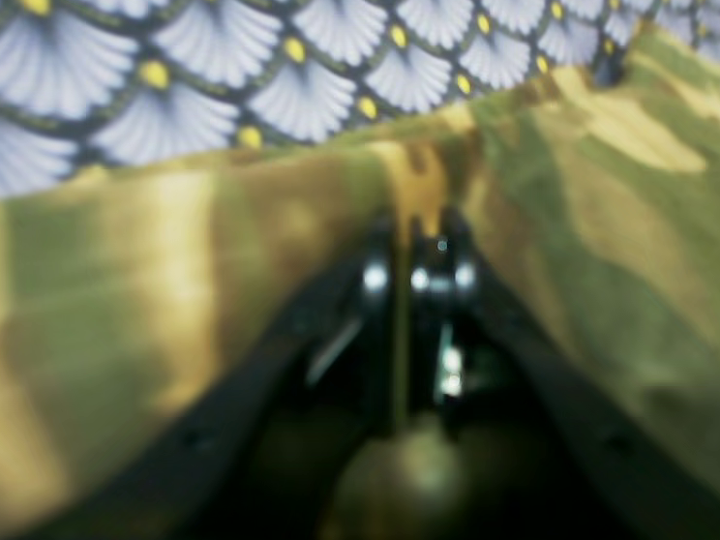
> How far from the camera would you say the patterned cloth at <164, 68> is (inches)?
Estimated at 5.1 in.
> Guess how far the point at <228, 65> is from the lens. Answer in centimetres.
Somewhere near 13.7 cm.
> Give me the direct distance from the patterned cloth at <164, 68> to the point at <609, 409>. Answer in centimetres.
Approximately 12.2 cm.
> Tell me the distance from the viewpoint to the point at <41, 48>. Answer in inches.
Roughly 4.7 in.
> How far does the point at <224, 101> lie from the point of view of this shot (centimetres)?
13.6 cm.
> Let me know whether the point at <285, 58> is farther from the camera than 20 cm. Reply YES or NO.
NO
